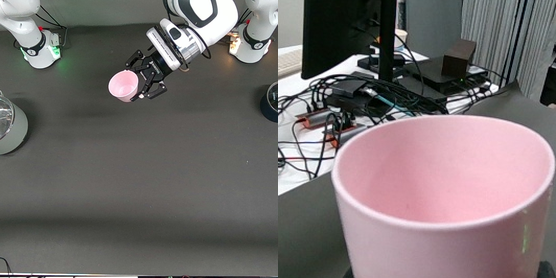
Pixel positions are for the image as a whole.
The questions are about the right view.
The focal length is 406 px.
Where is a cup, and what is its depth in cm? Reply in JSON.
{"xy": [442, 235], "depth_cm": 9.5}
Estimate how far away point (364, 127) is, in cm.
100.1
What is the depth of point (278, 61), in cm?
128.3
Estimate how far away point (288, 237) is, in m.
0.68
